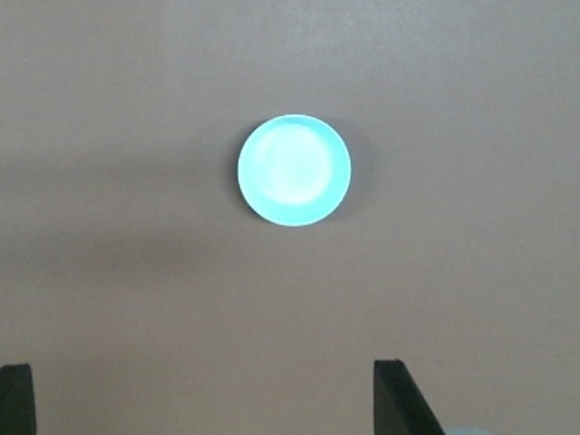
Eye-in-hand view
[request] Do you know how wide the blue bowl seen at (294, 170) is? I need it in centimetres.
[reply] 12.1cm
[request] Camera-to-blue bowl seen at (294, 170) range? I need it in centimetres.
[reply] 63.6cm
